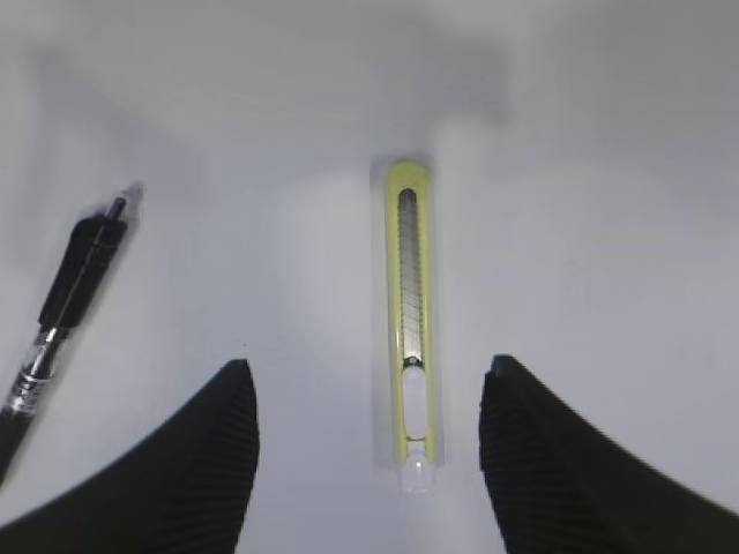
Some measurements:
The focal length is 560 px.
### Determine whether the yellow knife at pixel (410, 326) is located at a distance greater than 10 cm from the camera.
yep

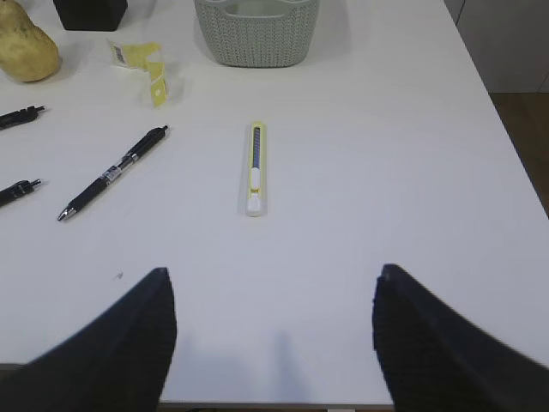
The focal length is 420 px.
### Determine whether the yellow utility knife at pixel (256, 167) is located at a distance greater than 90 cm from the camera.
nope

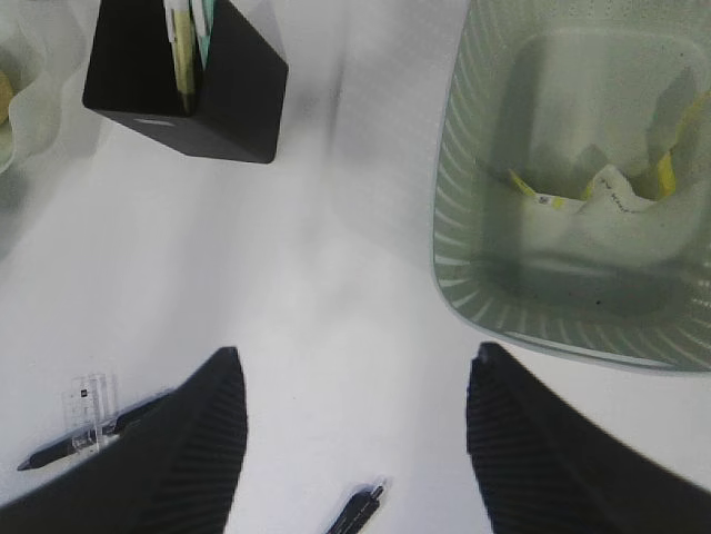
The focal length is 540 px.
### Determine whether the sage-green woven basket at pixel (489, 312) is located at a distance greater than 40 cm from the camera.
nope

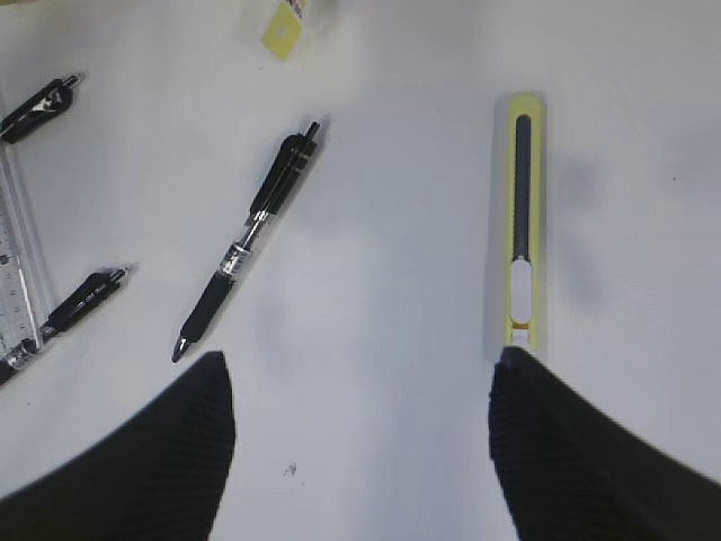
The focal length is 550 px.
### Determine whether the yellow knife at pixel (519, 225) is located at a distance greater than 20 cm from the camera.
yep

